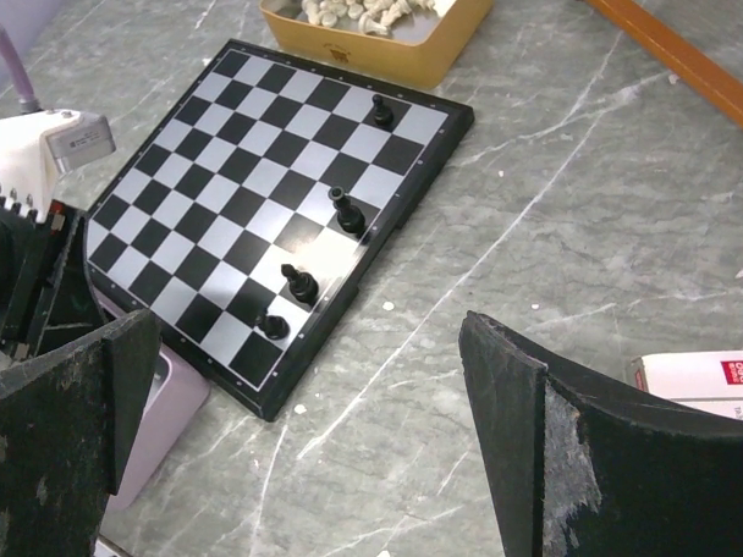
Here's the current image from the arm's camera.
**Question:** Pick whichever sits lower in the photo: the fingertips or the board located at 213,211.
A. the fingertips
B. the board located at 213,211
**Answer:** A.

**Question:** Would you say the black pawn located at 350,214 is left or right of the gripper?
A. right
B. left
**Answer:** A.

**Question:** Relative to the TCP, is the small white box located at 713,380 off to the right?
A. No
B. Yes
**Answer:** B.

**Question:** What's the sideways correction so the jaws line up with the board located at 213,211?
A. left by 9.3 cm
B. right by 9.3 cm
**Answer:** A.

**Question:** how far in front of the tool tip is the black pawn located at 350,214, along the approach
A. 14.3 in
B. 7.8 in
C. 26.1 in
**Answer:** B.

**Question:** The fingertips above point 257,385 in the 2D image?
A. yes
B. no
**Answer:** A.

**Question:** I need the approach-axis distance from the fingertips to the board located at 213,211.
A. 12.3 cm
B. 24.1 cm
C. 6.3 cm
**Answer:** B.

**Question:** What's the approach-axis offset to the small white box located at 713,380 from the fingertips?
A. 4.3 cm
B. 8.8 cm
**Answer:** A.

